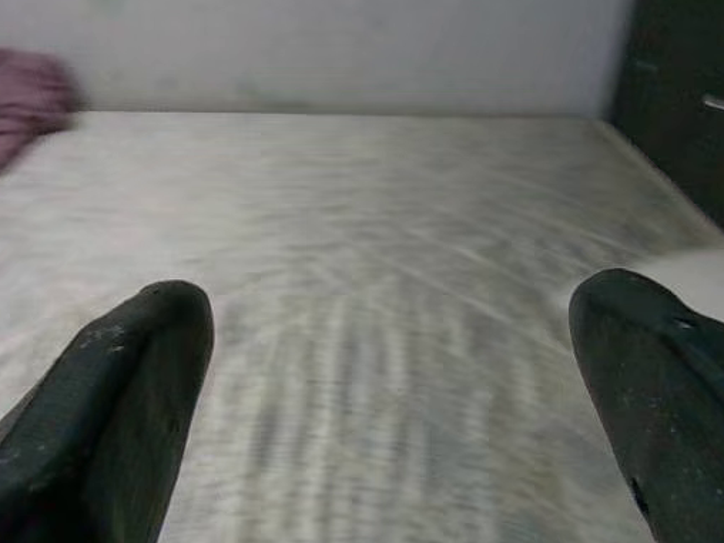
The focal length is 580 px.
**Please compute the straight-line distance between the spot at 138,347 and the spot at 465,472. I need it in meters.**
Roughly 0.498 meters

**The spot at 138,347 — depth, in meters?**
Roughly 0.074 meters

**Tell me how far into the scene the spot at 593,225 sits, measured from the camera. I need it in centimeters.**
Roughly 90.6 centimeters

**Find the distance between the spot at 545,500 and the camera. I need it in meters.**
Roughly 0.503 meters

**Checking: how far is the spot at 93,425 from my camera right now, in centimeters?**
Roughly 6.2 centimeters

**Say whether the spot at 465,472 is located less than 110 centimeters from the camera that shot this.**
Yes

